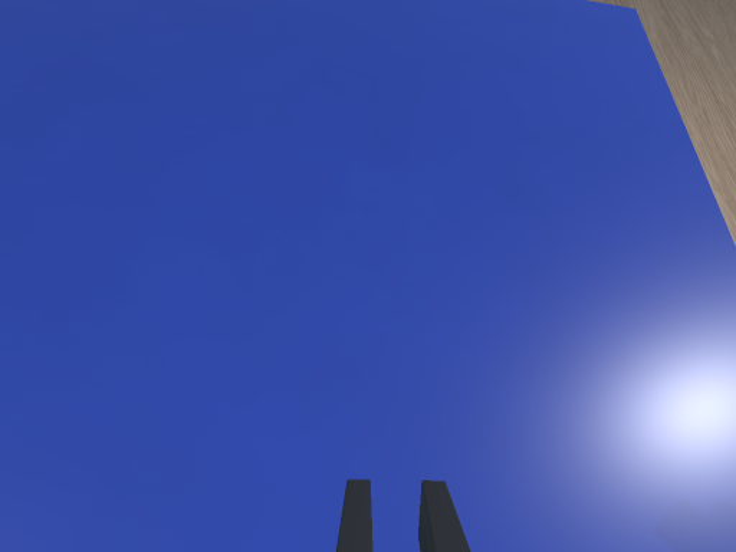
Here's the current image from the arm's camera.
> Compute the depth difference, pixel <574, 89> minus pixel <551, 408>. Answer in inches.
About 7.5 inches
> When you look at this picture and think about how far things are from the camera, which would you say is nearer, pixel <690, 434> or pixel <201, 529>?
Pixel <201, 529>
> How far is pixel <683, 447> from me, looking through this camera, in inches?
About 10.2 inches
